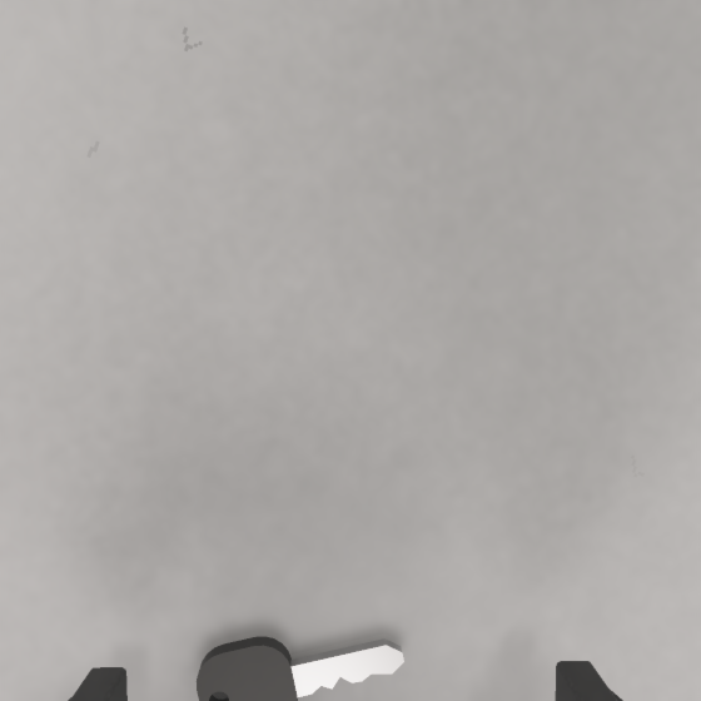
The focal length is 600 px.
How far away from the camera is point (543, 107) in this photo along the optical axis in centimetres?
12.1

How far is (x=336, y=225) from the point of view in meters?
0.120

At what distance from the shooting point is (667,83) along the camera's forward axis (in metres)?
0.123

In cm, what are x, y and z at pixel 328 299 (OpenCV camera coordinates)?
(-0.4, -1.0, 12.1)

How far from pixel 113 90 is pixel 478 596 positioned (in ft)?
0.412

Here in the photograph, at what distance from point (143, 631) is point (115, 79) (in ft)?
0.360

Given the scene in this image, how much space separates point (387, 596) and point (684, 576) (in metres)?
0.065

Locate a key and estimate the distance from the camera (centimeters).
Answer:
[284, 675], 12.2 centimeters

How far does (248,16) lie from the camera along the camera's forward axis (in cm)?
11.6

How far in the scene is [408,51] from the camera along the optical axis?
119 millimetres

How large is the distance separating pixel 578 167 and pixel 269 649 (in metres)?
0.116

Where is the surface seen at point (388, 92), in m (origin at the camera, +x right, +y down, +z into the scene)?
(0.008, -0.051, 0.119)

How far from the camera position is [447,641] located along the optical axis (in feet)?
0.418

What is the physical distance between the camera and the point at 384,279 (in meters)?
0.121

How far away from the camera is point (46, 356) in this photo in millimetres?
118
